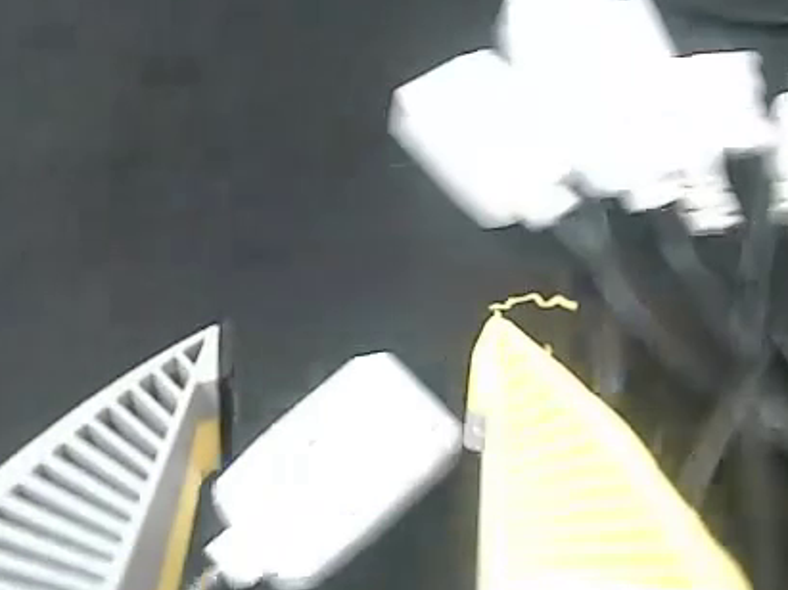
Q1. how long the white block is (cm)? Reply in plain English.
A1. In the real world, the longest dimension of the white block is about 6.1 cm.

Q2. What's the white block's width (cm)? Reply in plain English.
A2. A grasp on the white block requires a jaw opening of about 3.2 cm.

